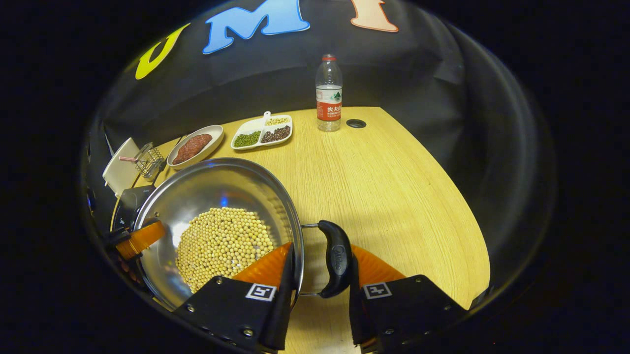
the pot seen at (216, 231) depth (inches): 7.2
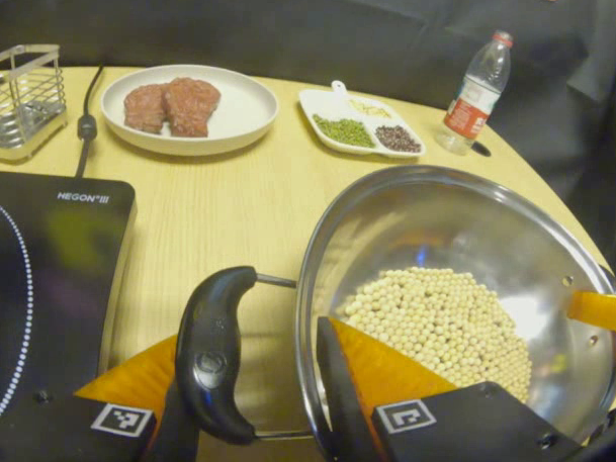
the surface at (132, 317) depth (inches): 7.2
